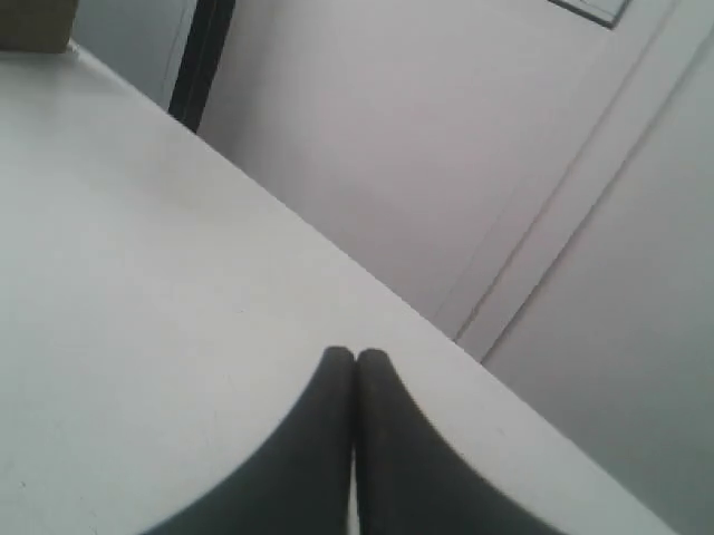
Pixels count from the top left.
**How far does point (705, 461) lie from the point of view of this shot? Round it. Say it as you would aloud.**
eighty-five centimetres

**How far does point (515, 484) lie from the point of view of this shot? Round it. Say it as you would aloud.**
forty-six centimetres

**How far does point (518, 237) lie from the point of view of this shot? Round it. Say it as you would aloud.**
ninety-seven centimetres

**How far does point (114, 147) lie from the point of view of this shot? Round it. Say it as you would aloud.**
sixty-five centimetres

**How far does point (190, 21) lie from the point of view of this shot? Round it. Say it as you would aloud.**
one hundred nineteen centimetres

**How far does point (164, 368) lie from the point of view of this shot? Round it. Say it as you would aloud.**
forty centimetres

**Estimate the camera's range to point (239, 276). Round it. Say it as you would aloud.**
fifty-three centimetres

